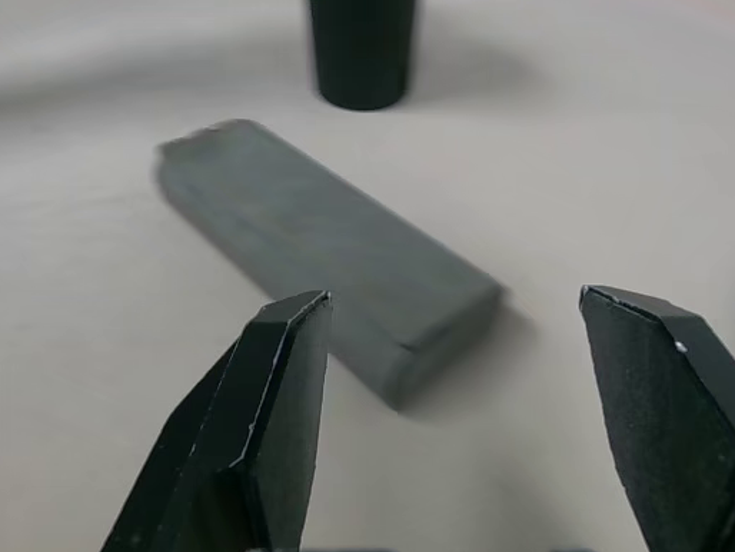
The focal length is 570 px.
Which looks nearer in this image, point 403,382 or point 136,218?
point 403,382

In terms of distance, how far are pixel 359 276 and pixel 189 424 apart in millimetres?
114

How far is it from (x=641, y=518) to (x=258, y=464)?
0.185 feet

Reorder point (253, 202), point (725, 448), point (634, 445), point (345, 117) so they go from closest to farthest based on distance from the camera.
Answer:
point (725, 448), point (634, 445), point (253, 202), point (345, 117)

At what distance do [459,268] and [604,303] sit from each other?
0.09 m

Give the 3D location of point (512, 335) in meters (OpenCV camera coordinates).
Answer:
(0.051, 0.021, 0.198)

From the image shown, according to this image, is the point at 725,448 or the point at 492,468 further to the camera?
the point at 492,468

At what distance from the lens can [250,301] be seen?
0.713 feet

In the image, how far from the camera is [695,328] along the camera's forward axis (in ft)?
0.24

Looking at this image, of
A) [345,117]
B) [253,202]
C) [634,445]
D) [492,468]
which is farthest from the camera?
[345,117]

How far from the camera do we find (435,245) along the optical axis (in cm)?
18.9

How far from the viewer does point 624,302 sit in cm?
8.6

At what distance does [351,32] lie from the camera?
27.5cm

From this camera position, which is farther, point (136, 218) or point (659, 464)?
point (136, 218)

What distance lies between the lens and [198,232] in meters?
0.23

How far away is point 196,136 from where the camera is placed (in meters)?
0.23

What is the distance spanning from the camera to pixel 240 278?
225 millimetres

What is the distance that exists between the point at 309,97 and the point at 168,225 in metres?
0.12

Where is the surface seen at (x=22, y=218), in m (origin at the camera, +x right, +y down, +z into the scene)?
(-0.146, -0.025, 0.242)

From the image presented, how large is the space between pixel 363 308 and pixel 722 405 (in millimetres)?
114

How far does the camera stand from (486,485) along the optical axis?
15.0 centimetres

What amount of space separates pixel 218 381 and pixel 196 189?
161mm

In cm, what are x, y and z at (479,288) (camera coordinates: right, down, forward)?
(3.5, 0.4, 17.4)
